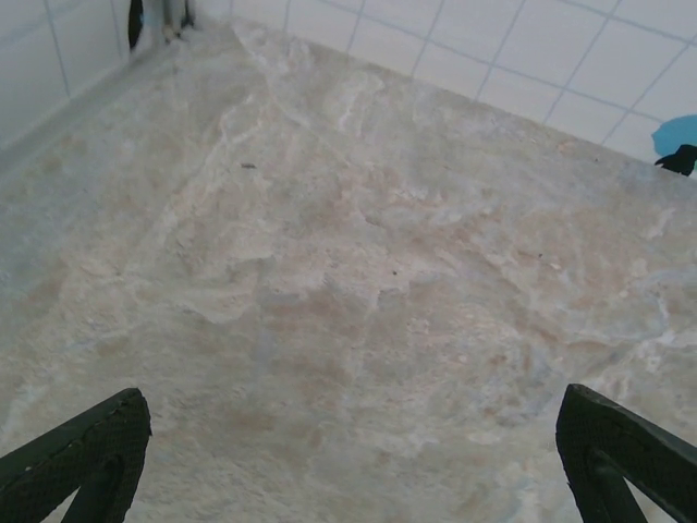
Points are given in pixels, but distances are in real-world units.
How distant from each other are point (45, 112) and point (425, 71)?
35.4cm

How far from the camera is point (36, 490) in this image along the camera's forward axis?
6.3 centimetres

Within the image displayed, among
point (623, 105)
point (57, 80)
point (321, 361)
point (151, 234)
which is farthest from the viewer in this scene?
point (623, 105)

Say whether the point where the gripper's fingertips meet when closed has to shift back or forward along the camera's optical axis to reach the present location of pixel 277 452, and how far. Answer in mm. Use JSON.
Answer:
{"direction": "forward", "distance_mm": 96}

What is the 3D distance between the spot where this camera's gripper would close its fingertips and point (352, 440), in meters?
0.118

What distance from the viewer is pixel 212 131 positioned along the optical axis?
321mm

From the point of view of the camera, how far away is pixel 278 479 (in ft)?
0.606

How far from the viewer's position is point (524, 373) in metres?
0.248

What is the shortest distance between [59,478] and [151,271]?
180 mm

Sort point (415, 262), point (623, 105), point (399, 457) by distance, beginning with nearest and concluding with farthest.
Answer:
1. point (399, 457)
2. point (415, 262)
3. point (623, 105)

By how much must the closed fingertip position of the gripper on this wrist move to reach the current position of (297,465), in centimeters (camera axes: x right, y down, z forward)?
(-2.3, 5.7, 9.5)

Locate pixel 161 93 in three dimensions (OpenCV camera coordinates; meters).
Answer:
(-0.147, -0.135, 0.335)

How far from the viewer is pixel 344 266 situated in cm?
26.7

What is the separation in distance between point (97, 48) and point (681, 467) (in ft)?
1.549

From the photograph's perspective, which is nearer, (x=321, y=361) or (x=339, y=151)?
(x=321, y=361)

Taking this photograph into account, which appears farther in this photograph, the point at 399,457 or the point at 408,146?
the point at 408,146

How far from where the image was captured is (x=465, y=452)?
0.693 ft

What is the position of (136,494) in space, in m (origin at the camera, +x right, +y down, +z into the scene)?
(-0.085, 0.093, 0.170)

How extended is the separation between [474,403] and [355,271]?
102 mm

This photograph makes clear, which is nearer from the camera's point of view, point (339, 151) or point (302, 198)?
point (302, 198)

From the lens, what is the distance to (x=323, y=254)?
270 millimetres

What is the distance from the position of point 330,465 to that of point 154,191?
0.644ft

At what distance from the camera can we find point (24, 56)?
30.8cm

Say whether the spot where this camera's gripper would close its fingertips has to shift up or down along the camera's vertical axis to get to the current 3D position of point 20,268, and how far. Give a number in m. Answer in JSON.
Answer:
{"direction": "up", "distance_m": 0.030}

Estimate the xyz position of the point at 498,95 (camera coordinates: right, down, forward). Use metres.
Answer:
(0.162, -0.180, 0.454)

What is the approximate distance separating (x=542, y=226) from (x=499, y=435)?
18.5 centimetres

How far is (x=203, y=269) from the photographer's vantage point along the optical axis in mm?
243
